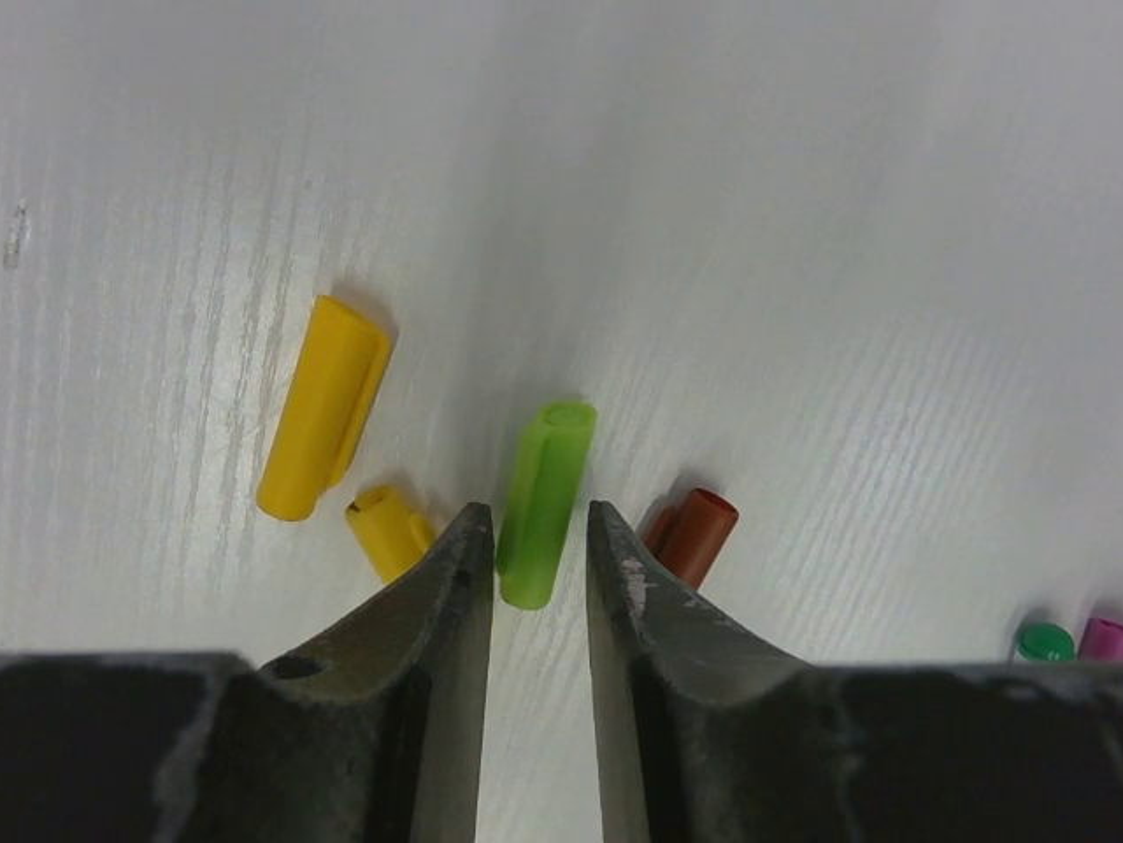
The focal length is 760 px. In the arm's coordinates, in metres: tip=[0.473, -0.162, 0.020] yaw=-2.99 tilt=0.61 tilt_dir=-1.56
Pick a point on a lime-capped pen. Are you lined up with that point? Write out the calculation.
Lime-capped pen: pixel (560, 431)
Going straight down, the gripper lands at: (539, 518)
Offset right in the image ~ 0.004 m
Offset up in the image ~ 0.018 m
Image right, in the arm's axes = (cos(yaw), sin(yaw)) = (cos(-2.99), sin(-2.99)) = (-0.989, -0.151)
Image up, in the arm's axes = (-sin(yaw), cos(yaw)) = (0.151, -0.989)
Move = offset right * image right + offset up * image up = 0.004 * (-0.989, -0.151) + 0.018 * (0.151, -0.989) = (-0.001, -0.018) m
Goal = tip + move = (0.473, -0.162) + (-0.001, -0.018) = (0.472, -0.180) m
Length of the move = sqrt((-0.001)**2 + (-0.018)**2) = 0.018 m
Lined up (within 0.02 m)? 0.018 < 0.02, so yes
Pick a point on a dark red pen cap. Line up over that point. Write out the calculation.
Dark red pen cap: pixel (688, 531)
Going straight down, the gripper lands at: (539, 518)
Offset right in the image ~ 0.030 m
Offset up in the image ~ -0.005 m
Image right, in the arm's axes = (cos(yaw), sin(yaw)) = (cos(-2.99), sin(-2.99)) = (-0.989, -0.151)
Image up, in the arm's axes = (-sin(yaw), cos(yaw)) = (0.151, -0.989)
Move = offset right * image right + offset up * image up = 0.030 * (-0.989, -0.151) + (-0.005) * (0.151, -0.989) = (-0.030, 0.000) m
Goal = tip + move = (0.473, -0.162) + (-0.030, 0.000) = (0.443, -0.162) m
Length of the move = sqrt((-0.030)**2 + 0.000**2) = 0.030 m
Lined up already (within 0.02 m)? 0.030 >= 0.02, so no
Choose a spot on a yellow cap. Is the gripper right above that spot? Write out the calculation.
Yellow cap: pixel (348, 346)
Going straight down, the gripper lands at: (539, 518)
Offset right in the image ~ -0.034 m
Offset up in the image ~ 0.036 m
Image right, in the arm's axes = (cos(yaw), sin(yaw)) = (cos(-2.99), sin(-2.99)) = (-0.989, -0.151)
Image up, in the arm's axes = (-sin(yaw), cos(yaw)) = (0.151, -0.989)
Move = offset right * image right + offset up * image up = -0.034 * (-0.989, -0.151) + 0.036 * (0.151, -0.989) = (0.039, -0.030) m
Goal = tip + move = (0.473, -0.162) + (0.039, -0.030) = (0.512, -0.192) m
Length of the move = sqrt(0.039**2 + (-0.030)**2) = 0.049 m
Lined up (within 0.02 m)? 0.049 >= 0.02, so no
